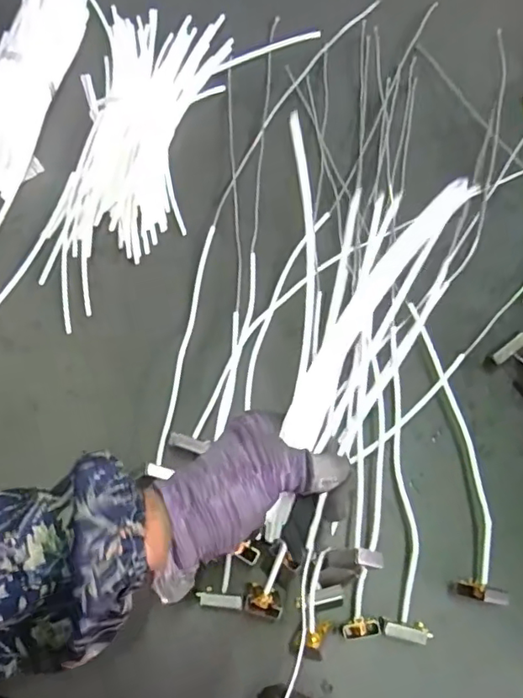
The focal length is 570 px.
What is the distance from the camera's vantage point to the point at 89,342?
1.773ft

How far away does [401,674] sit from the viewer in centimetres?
40.9

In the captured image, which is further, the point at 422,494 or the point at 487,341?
the point at 487,341

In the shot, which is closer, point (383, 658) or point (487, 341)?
point (383, 658)

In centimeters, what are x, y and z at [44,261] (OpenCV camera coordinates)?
(-21.2, -8.3, 56.8)

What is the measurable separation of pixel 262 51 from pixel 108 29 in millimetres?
176

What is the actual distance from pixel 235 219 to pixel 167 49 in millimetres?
232

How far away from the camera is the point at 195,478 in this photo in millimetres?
327

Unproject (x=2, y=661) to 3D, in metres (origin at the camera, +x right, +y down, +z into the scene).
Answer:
(-0.174, 0.210, 0.357)

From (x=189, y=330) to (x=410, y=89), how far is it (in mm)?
362

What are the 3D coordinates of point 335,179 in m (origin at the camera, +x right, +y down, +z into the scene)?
(0.075, -0.167, 0.593)

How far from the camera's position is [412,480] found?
0.47m

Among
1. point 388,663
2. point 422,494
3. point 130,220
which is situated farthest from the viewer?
point 130,220

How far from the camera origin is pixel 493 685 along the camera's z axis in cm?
40.0

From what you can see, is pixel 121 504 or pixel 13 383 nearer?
pixel 121 504

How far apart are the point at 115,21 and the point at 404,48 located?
1.060ft

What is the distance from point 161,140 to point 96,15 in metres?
0.20

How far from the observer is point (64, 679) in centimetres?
40.9

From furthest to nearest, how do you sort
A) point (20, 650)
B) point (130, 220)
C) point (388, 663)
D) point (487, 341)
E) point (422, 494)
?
point (130, 220) > point (487, 341) > point (422, 494) > point (388, 663) > point (20, 650)

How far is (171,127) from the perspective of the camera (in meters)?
0.62

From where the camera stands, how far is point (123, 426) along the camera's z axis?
510mm

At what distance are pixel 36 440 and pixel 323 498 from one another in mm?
296

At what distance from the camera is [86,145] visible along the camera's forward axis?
0.61 m
